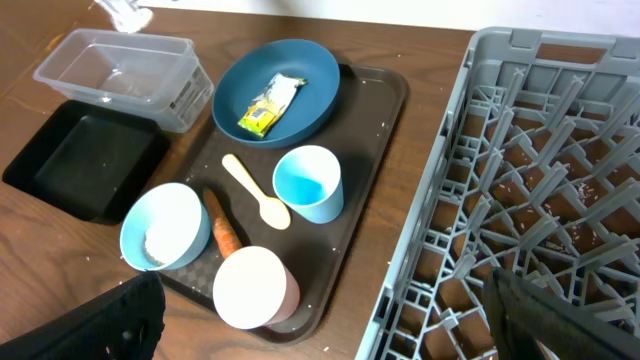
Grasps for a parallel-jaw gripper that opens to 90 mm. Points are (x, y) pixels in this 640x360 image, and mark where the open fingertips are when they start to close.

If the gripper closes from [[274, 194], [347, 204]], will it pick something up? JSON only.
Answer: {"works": true}

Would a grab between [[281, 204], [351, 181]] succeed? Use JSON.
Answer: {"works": true}

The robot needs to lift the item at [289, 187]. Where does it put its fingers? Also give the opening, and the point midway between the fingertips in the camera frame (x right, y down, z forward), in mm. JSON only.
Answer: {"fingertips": [[284, 211], [348, 174]], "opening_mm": 90, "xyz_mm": [-1, 18, 396]}

